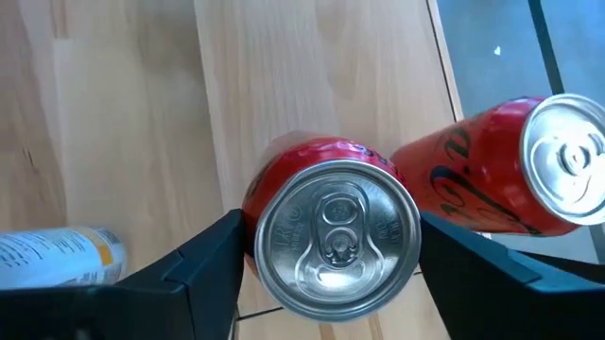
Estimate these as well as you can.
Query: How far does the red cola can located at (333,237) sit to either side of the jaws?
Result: 0.1 inches left.
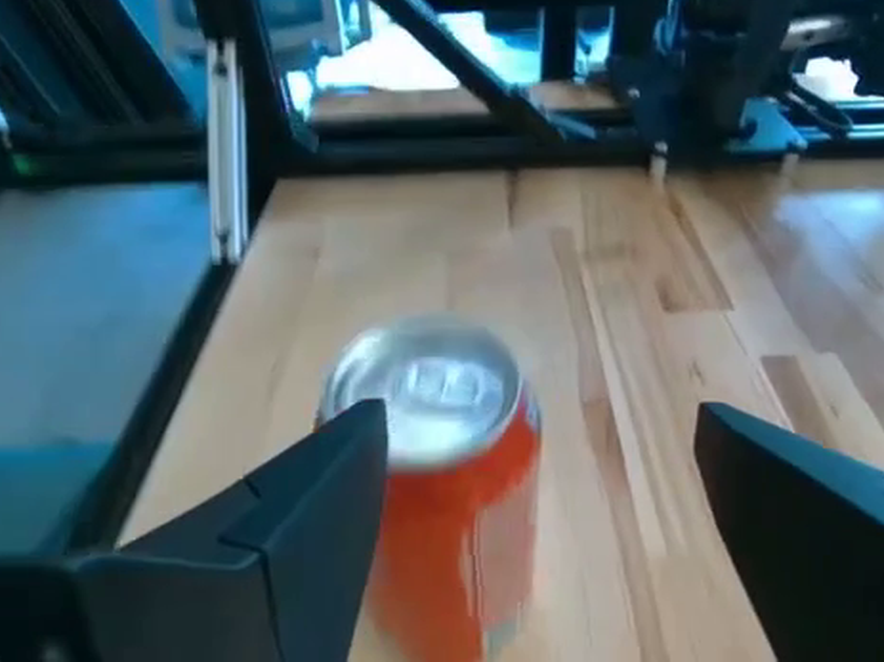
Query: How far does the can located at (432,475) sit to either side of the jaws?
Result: 1.0 inches left.
